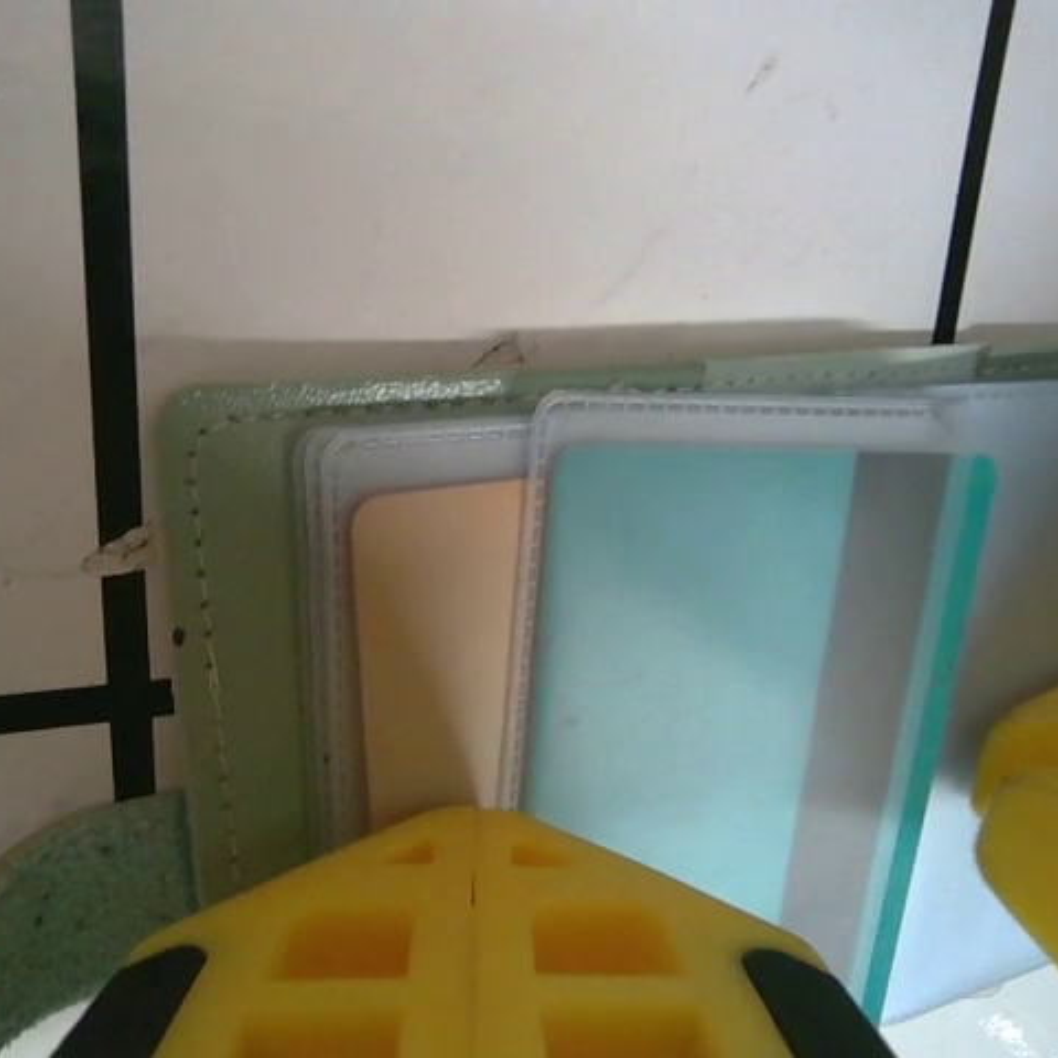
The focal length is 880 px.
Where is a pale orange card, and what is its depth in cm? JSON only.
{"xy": [433, 549], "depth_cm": 8.6}
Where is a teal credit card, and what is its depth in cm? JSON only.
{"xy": [752, 611], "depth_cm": 10.0}
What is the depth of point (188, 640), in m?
0.083
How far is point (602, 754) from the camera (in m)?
0.098
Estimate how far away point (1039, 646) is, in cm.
12.3
